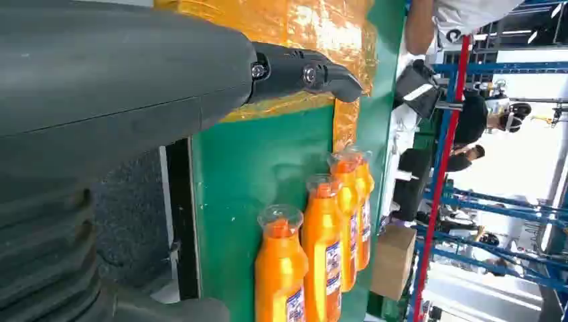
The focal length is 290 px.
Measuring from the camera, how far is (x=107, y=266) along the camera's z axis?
3.244 feet

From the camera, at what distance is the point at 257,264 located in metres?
0.40

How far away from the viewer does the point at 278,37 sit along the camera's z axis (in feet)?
1.20

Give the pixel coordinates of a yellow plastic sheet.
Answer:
[301,27]

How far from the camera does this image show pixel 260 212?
0.41 metres

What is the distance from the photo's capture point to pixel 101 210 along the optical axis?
949 mm

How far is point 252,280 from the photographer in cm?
41.8

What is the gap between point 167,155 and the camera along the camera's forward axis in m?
0.29
